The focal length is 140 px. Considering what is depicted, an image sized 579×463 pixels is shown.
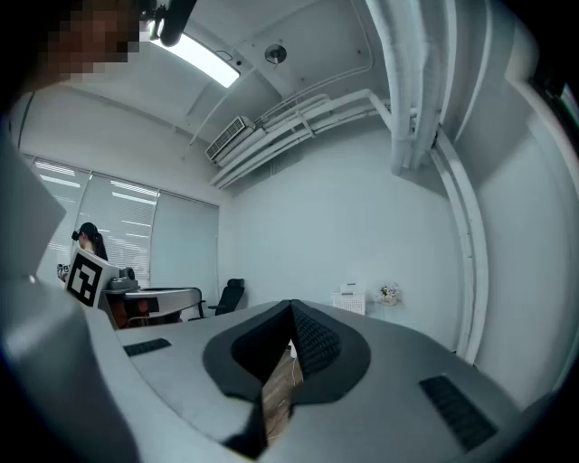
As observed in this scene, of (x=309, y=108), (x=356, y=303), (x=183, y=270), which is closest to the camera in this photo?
(x=356, y=303)

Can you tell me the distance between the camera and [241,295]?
5.978 ft

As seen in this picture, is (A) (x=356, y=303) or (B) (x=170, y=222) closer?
(A) (x=356, y=303)

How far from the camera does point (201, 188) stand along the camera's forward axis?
2.04 m

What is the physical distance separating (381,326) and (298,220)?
5.395ft

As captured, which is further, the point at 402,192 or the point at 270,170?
the point at 270,170

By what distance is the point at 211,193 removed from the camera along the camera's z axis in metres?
2.20

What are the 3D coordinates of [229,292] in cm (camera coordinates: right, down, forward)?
(-97.2, 96.9, 193.6)

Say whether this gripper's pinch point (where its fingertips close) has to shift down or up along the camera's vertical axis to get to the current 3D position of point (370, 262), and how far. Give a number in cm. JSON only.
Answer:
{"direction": "down", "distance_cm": 25.1}

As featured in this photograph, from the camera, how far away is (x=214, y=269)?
80.85 inches

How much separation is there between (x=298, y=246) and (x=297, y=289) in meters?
0.53

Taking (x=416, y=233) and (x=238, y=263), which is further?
(x=238, y=263)

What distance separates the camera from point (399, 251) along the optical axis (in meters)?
1.06

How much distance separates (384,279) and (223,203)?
2693 millimetres

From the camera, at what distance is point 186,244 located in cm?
173.4

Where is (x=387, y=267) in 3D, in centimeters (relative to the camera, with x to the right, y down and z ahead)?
(89.5, 33.6, 109.3)

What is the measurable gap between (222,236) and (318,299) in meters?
1.87

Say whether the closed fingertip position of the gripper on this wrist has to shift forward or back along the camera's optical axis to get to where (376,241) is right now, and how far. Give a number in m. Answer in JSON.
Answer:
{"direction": "forward", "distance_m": 1.078}

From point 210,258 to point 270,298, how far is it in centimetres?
117.4

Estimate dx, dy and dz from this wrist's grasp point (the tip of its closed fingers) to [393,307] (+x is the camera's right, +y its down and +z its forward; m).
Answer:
(0.868, 0.598, 0.799)

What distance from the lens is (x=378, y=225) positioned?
1195mm

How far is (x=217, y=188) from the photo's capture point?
231.5 cm

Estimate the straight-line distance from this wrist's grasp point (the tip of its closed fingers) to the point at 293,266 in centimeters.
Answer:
157.1

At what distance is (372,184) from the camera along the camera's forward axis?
126.9 centimetres

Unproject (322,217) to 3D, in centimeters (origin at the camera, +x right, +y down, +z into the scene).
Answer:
(35.7, -15.5, 152.7)

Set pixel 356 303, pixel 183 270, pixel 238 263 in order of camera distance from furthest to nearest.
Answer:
pixel 238 263 > pixel 183 270 > pixel 356 303

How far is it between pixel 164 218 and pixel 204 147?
1538 millimetres
